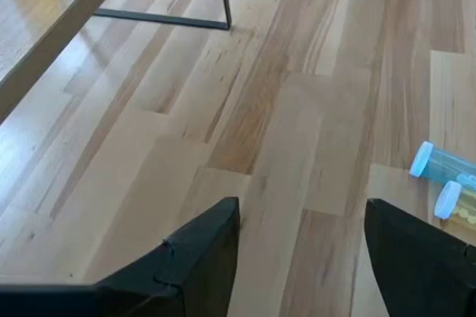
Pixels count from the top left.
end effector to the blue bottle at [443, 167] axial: 14.1 cm
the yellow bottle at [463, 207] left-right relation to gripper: right
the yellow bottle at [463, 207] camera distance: 24.4 cm
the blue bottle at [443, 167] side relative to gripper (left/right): right
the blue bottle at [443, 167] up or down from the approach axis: down
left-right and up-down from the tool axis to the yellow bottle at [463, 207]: 11.7 cm to the right and 6.2 cm down
